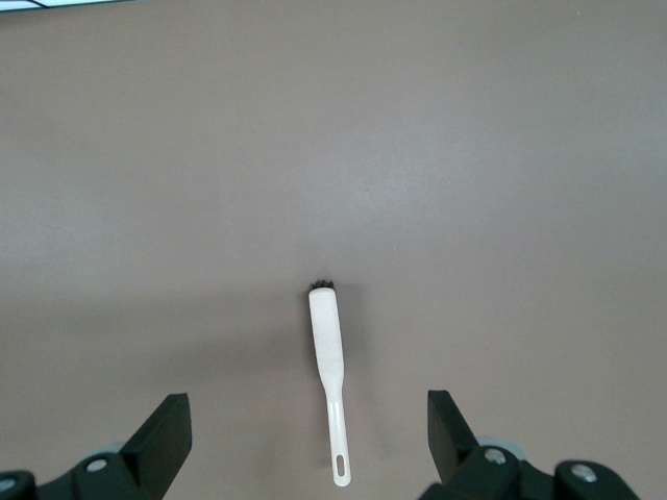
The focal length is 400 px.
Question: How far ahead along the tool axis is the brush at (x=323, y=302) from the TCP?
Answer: 409 mm.

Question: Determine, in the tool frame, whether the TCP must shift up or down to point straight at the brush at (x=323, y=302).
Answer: Down.

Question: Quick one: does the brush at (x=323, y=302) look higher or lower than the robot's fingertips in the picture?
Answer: Higher.

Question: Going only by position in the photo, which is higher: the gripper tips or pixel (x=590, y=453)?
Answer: The gripper tips.

